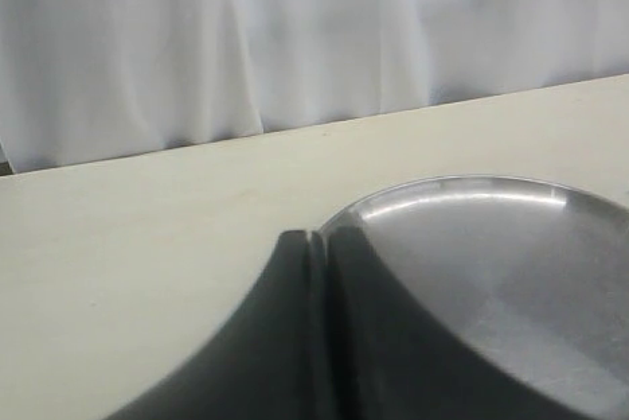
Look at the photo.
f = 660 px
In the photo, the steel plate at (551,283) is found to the right of the gripper.
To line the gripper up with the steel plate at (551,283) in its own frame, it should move 147 mm right and 170 mm down.
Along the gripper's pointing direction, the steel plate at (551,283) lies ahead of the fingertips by 265 mm.
